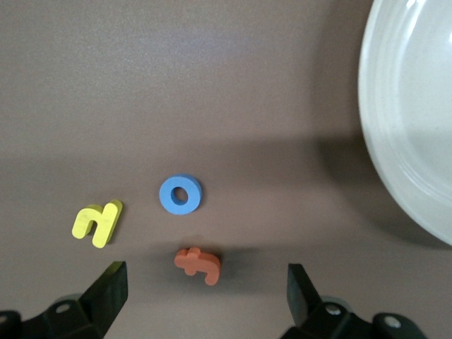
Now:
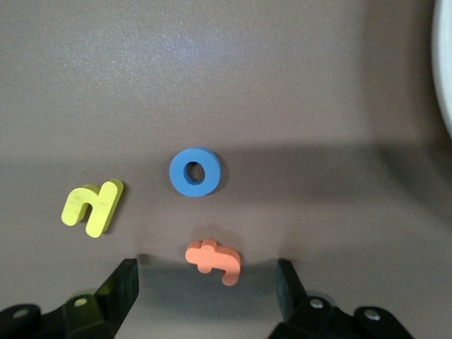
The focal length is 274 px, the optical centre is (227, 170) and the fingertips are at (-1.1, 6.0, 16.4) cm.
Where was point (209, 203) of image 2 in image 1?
[192, 217]
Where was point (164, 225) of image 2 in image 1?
[156, 236]
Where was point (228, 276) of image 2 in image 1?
[210, 277]
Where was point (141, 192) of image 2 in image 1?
[137, 210]
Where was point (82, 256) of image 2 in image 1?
[90, 262]
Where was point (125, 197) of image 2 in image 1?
[124, 214]
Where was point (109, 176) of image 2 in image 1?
[110, 198]
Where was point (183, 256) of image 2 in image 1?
[173, 260]
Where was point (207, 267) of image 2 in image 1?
[192, 270]
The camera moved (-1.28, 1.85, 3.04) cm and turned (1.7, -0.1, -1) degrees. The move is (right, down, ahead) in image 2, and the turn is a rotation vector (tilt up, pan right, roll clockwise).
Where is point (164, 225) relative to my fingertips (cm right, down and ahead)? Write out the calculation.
In image 1: (156, 236)
Lens distortion: small
Without the rotation = (156, 236) rotated by (-1.7, 0.1, 1) degrees = (155, 243)
Shift in y = 243 - 225 = 18 px
Pixels from centre = 243 - 170 = 73 px
Depth = (focal length * move down - pixels from centre * move ahead) / shift = (274 * 1.85 - 73 * 3.04) / 18 = (506.9 - 221.92) / 18 = 284.98 / 18 = 15.8 cm
Right of the camera = (x - centre x) * depth / focal length = (164 - 227) * 15.8 / 274 = -3.6 cm
Down from the camera = (y - centre y) * depth / focal length = (225 - 170) * 15.8 / 274 = 3.2 cm
From the fingertips = (right, down, depth) - fingertips = (-3.6, 3.2, 15.8) - (-1.1, 6.0, 16.4) = (-2.5, -2.8, -0.6) cm
Between the fingers? no
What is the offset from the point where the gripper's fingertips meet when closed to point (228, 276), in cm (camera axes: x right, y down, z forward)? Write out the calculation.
In image 1: (210, 277)
Lens distortion: small
Without the rotation = (210, 277) rotated by (-1.7, 0.1, 1) degrees = (208, 286)
Shift in x = 208 - 228 = -20 px
Pixels from centre = 208 - 227 = -19 px
Depth = (focal length * move right - pixels from centre * move ahead) / shift = (274 * (-1.28) - (-19) * 3.04) / (-20) = (-350.72 - (-57.76)) / (-20) = -292.96 / (-20) = 14.6 cm
Right of the camera = (x - centre x) * depth / focal length = (228 - 227) * 14.6 / 274 = 0.1 cm
Down from the camera = (y - centre y) * depth / focal length = (276 - 170) * 14.6 / 274 = 5.6 cm
From the fingertips = (right, down, depth) - fingertips = (0.1, 5.6, 14.6) - (-1.1, 6.0, 16.4) = (1.2, -0.4, -1.8) cm
Between the fingers? yes
